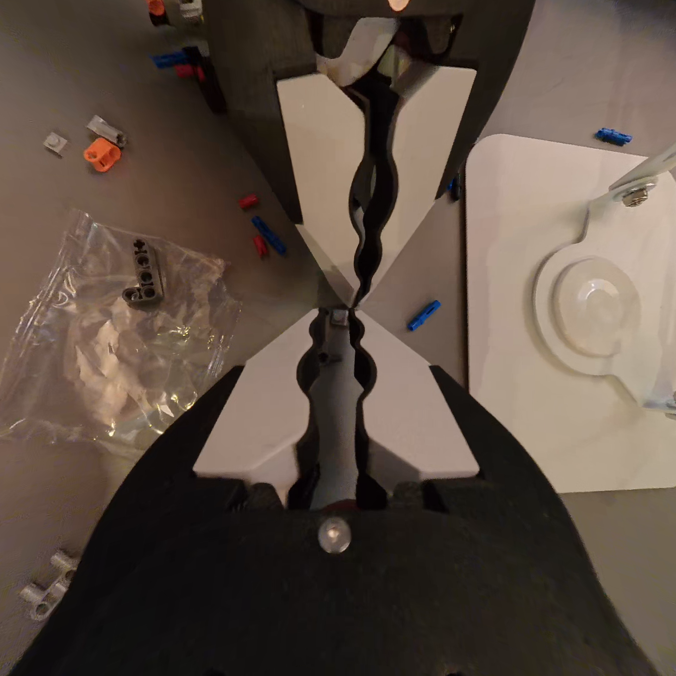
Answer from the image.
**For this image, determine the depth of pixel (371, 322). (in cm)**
11.8 cm.

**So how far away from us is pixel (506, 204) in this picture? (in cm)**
18.4 cm.

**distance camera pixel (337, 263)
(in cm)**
12.4 cm.

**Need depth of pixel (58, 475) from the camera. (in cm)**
13.4 cm.

